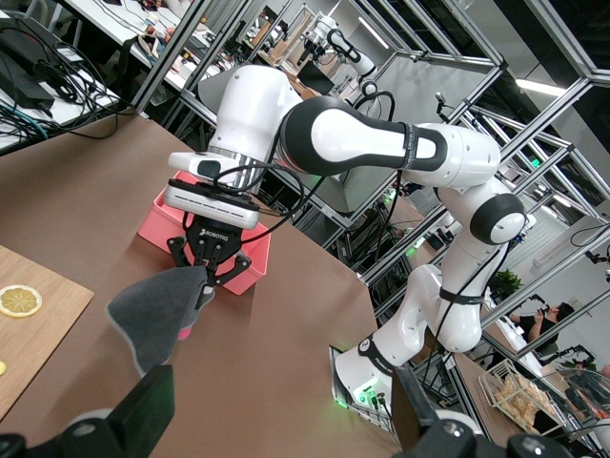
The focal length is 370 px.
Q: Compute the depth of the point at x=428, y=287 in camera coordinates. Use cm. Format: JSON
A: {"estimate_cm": 94.9}
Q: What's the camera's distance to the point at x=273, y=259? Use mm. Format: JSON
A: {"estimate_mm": 1313}
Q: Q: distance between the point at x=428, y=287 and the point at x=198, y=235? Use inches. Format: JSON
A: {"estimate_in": 24.5}
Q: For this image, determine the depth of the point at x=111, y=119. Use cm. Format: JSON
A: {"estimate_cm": 123.1}
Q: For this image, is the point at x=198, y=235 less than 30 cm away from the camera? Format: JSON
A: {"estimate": false}
